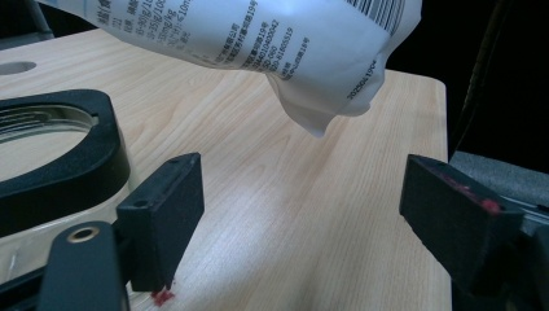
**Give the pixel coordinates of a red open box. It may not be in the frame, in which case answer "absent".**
absent

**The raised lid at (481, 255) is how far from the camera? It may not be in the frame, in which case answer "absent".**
absent

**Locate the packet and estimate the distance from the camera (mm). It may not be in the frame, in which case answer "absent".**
(311, 52), 74 mm

